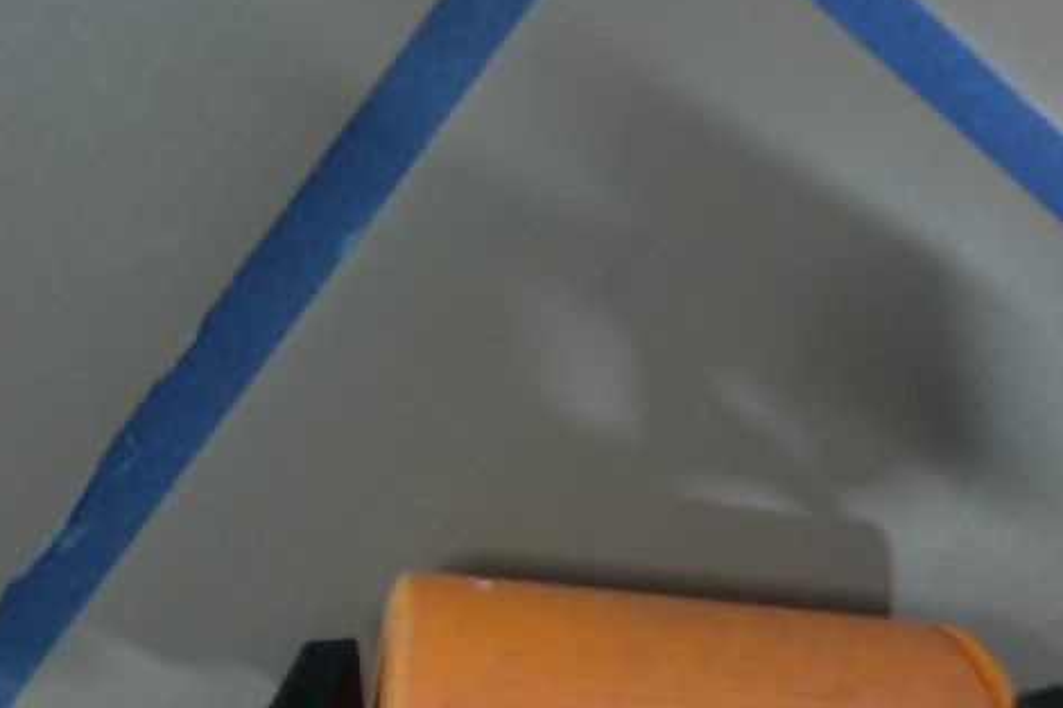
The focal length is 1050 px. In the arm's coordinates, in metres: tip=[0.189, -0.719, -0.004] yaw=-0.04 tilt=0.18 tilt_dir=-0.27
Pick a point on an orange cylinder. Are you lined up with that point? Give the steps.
Orange cylinder: at (684, 697)
Going straight down, the gripper lands at: (682, 656)
Error right in the image ≈ -0.006 m
Error up in the image ≈ 0.010 m (measured in the arm's xy plane; from this camera angle, the point appears below the landing spot)
Image right, in the arm's axes = (cos(yaw), sin(yaw)) = (cos(-0.04), sin(-0.04)) = (0.999, -0.040)
Image up, in the arm's axes = (-sin(yaw), cos(yaw)) = (0.040, 0.999)
Move = error right × image right + error up × image up = -0.006 × (0.999, -0.040) + 0.010 × (0.040, 0.999) = (-0.006, 0.010) m
Goal = tip + move = (0.189, -0.719) + (-0.006, 0.010) = (0.183, -0.709) m
Distance to move = √((-0.006)² + 0.010²) = 0.012 m
Lined up (within 0.02 m)? 0.012 < 0.02, so yes
